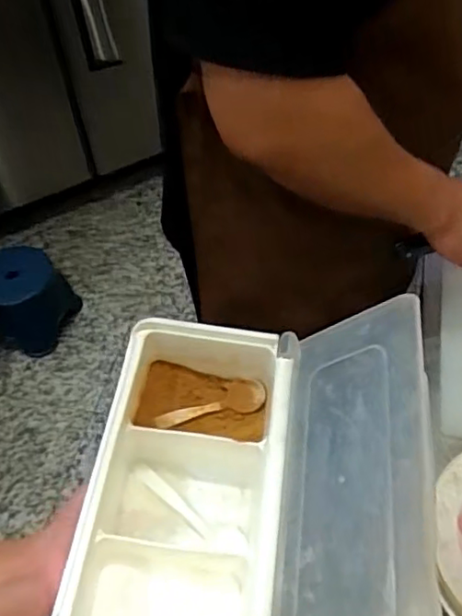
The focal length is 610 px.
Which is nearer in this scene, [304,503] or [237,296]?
[304,503]

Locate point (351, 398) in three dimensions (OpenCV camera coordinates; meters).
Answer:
(0.074, 0.056, 0.373)

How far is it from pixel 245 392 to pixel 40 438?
132.1 cm

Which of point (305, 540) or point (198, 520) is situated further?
point (198, 520)

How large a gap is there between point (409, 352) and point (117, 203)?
206.1cm

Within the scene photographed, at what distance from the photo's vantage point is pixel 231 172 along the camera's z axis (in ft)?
2.09

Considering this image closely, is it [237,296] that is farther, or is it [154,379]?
[237,296]

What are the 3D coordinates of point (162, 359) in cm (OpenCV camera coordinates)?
(-5.1, 3.9, 46.4)

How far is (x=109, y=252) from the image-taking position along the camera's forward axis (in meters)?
2.12

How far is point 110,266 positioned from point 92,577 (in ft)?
5.73

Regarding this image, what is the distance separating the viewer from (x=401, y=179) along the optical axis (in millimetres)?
548

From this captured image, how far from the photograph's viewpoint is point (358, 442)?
35.1 cm

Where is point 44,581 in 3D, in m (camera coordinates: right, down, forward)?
(-0.119, 0.175, 0.398)

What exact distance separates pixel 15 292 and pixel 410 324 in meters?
1.50

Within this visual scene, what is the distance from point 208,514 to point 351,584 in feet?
0.48

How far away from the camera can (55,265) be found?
2098 millimetres

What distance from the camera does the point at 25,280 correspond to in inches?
68.85

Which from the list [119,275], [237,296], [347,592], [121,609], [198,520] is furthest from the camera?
[119,275]

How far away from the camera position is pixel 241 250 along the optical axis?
0.69m

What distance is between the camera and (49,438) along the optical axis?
1.65 meters

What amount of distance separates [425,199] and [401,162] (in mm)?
69

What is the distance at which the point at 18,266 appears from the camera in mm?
1854

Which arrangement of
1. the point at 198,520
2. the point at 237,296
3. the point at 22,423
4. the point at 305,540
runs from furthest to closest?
the point at 22,423
the point at 237,296
the point at 198,520
the point at 305,540
